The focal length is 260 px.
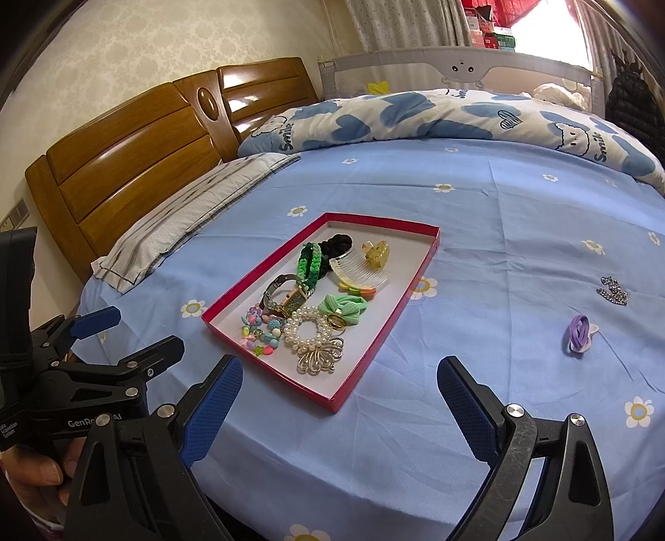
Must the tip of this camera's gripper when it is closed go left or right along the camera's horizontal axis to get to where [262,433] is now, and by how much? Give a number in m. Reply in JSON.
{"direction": "left", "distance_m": 0.068}

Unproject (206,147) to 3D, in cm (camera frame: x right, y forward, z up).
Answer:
(-59.8, 93.2, 63.1)

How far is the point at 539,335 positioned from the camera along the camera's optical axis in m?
0.208

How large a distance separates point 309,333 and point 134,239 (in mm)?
620

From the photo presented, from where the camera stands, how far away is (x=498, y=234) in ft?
1.116

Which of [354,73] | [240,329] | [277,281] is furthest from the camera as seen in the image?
[354,73]

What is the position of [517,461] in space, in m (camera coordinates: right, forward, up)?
(0.048, 0.043, -0.047)

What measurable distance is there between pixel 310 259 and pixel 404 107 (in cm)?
79.9

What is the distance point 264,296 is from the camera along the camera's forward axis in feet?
1.051

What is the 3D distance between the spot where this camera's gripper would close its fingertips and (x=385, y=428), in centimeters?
10.4

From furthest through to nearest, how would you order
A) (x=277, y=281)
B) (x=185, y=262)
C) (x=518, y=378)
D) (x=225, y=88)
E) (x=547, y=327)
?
(x=225, y=88), (x=185, y=262), (x=277, y=281), (x=547, y=327), (x=518, y=378)

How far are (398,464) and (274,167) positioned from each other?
2.938 ft

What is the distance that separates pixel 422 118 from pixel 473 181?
43.7 cm

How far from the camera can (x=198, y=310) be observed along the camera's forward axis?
347 millimetres

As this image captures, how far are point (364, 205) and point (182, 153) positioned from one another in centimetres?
89.8

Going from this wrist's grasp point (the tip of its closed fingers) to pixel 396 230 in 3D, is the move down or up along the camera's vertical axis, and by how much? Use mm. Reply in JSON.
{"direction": "up", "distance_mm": 124}

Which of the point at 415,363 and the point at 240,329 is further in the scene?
the point at 240,329

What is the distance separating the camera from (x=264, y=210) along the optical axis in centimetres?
59.1

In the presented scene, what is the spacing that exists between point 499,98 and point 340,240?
1003 mm

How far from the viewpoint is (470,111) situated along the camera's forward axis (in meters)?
0.652

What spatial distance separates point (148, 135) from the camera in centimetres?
68.4

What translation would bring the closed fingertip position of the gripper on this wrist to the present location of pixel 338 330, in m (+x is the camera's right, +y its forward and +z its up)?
(-0.001, 0.140, -0.011)

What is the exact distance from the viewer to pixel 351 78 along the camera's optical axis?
133.8cm

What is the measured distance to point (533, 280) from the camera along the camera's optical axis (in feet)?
0.869

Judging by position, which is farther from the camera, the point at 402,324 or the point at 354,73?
the point at 354,73

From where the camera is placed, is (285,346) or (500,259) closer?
(285,346)

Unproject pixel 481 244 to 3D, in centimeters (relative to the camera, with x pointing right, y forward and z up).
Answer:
(21.4, 33.5, 6.0)
